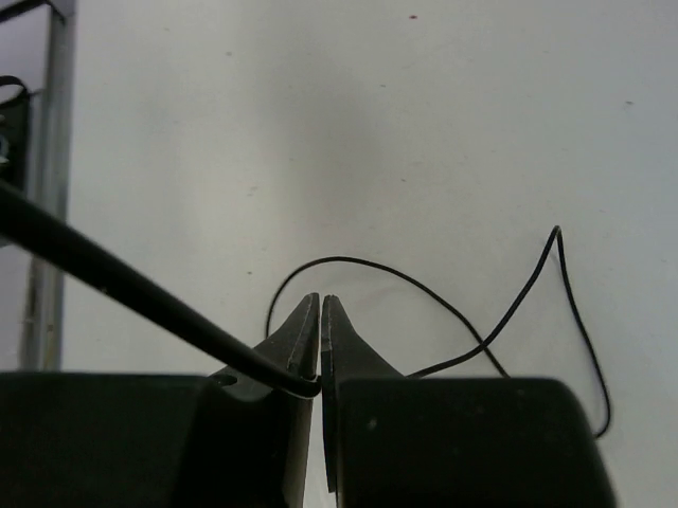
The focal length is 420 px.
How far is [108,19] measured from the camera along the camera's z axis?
1.873 feet

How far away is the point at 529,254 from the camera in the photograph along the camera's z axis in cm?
30.8

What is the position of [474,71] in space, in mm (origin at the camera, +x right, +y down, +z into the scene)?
(128, -179, 391)

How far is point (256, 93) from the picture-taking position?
1.455ft

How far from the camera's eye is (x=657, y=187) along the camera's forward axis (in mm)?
307

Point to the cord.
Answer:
[160,298]

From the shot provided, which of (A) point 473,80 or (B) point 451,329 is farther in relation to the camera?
(A) point 473,80

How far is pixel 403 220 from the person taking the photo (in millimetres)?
343

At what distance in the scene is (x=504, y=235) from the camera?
0.319 metres

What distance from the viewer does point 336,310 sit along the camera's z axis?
12.5cm

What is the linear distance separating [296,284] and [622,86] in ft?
1.061

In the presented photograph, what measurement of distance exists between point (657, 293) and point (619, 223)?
0.056 m

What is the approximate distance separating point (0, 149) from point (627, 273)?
63.4 cm

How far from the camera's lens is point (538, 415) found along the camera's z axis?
33 millimetres

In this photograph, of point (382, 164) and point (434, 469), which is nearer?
point (434, 469)

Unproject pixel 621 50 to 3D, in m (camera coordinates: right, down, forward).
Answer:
(0.250, -0.186, 0.363)

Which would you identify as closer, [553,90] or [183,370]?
[183,370]

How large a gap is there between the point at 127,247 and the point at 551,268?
1.218ft
